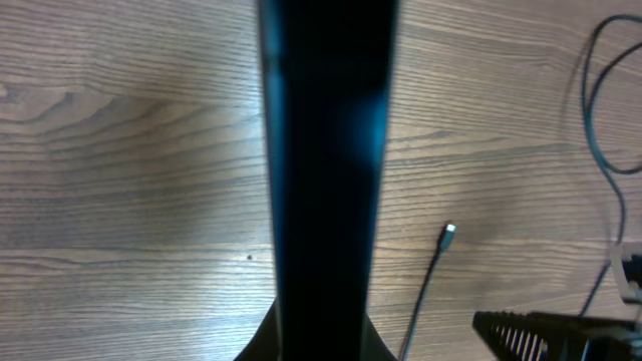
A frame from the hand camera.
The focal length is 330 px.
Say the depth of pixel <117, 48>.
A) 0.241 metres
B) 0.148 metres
A
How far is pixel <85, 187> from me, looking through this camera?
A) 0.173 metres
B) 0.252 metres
B
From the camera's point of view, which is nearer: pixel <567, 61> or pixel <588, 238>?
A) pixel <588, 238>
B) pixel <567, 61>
B
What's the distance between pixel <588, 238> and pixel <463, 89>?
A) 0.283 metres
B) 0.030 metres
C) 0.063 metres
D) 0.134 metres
A
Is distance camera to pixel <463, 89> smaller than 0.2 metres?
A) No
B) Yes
A
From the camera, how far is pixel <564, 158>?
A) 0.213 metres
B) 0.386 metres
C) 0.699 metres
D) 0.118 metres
B
